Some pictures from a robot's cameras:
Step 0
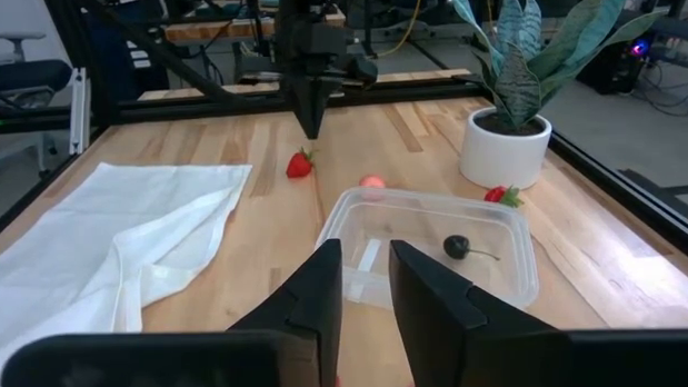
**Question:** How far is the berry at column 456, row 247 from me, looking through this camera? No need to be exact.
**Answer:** 35 centimeters.

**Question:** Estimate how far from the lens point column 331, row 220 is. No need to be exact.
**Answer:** 34 centimeters.

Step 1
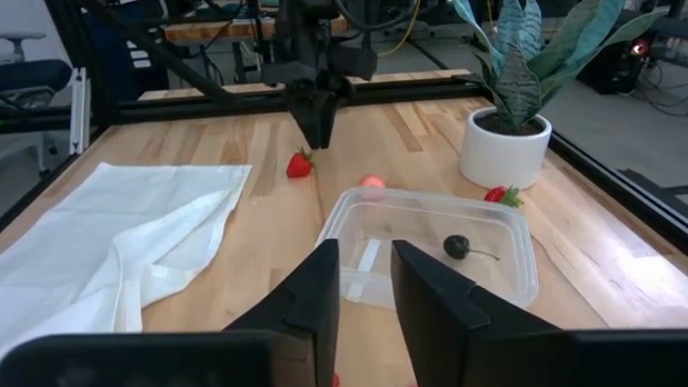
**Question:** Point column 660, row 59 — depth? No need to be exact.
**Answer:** 307 centimeters.

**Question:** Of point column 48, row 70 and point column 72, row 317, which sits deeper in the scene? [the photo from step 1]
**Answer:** Point column 48, row 70.

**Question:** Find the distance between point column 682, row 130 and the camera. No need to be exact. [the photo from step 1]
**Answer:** 267 centimeters.

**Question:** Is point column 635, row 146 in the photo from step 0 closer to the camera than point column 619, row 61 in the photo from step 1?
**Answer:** Yes.

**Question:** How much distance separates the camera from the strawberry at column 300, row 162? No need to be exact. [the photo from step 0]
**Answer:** 49 centimeters.

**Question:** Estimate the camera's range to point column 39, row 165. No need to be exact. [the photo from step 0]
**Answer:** 242 centimeters.

